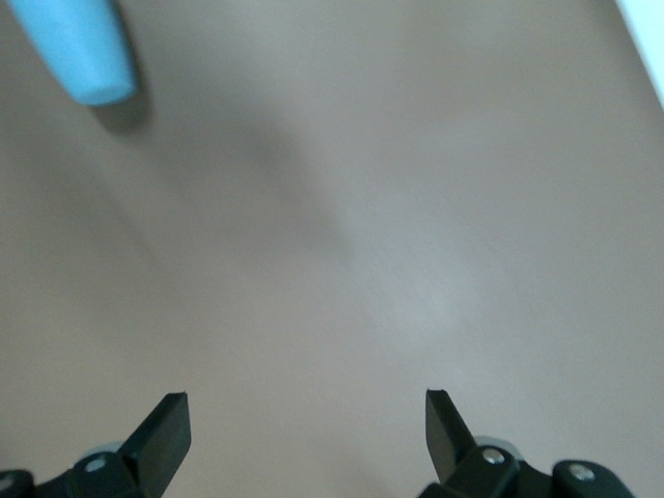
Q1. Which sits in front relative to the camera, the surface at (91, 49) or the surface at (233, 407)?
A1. the surface at (91, 49)

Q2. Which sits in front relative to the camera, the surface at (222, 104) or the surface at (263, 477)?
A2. the surface at (222, 104)

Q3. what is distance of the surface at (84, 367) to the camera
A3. roughly 0.429 meters

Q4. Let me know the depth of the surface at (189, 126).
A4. roughly 0.391 meters

